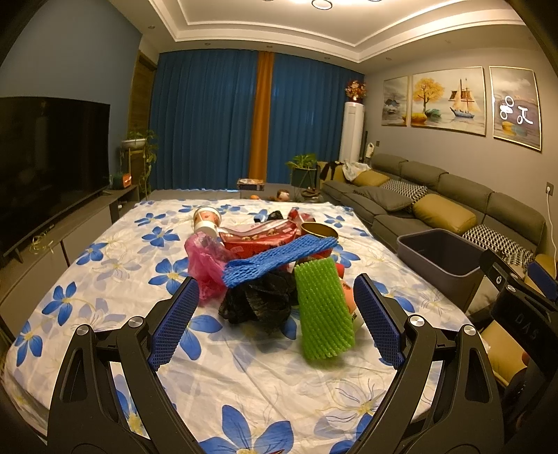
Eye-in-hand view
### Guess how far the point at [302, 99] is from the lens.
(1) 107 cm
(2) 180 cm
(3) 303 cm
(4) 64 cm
(3)

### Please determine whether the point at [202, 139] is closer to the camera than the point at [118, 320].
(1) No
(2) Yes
(1)

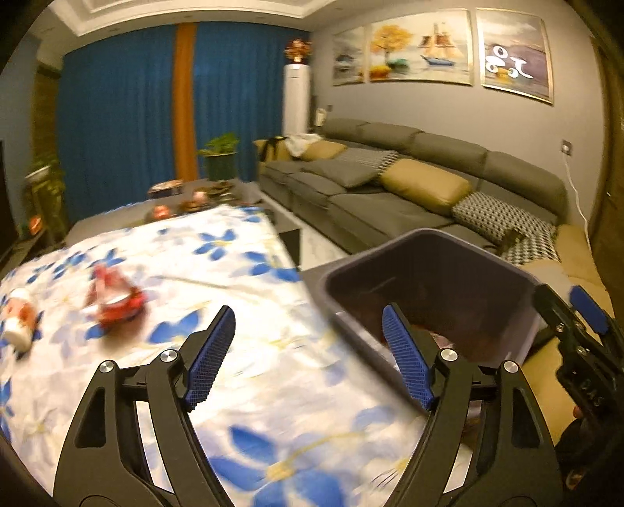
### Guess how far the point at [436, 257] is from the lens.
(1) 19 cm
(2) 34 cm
(2)

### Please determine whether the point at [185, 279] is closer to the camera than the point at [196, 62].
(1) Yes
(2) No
(1)

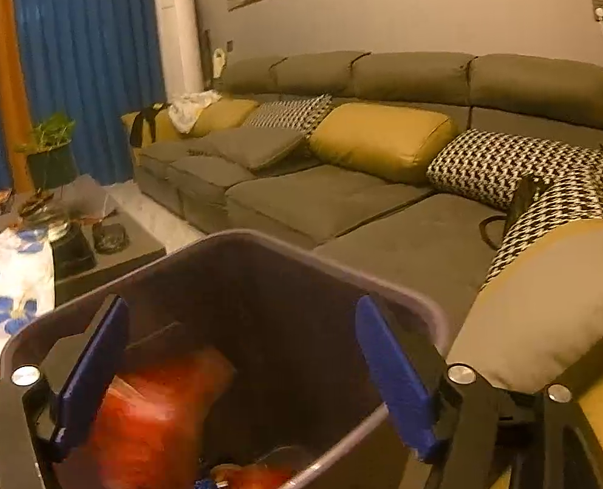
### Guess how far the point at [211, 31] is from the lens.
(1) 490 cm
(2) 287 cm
(2)

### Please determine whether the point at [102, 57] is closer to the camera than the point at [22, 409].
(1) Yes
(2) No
(2)

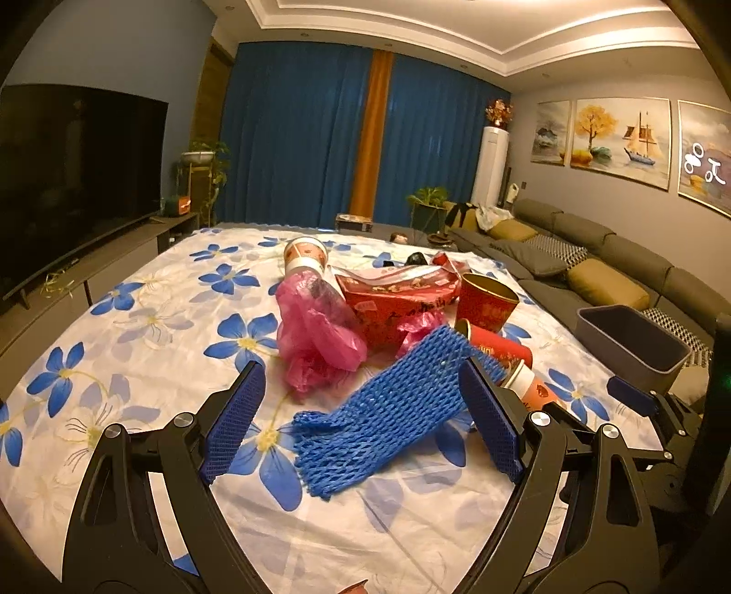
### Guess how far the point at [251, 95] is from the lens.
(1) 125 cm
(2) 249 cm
(2)

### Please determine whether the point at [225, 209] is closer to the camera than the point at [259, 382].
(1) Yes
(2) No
(2)

